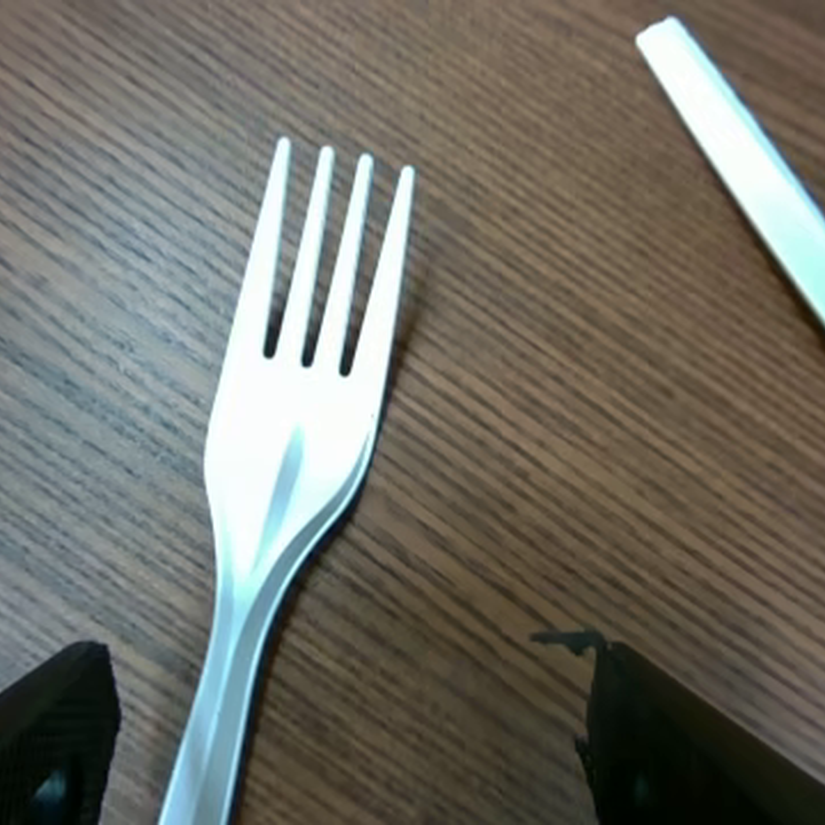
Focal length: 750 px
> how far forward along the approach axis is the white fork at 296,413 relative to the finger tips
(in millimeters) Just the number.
40
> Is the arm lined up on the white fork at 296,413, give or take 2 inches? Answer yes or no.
Yes.
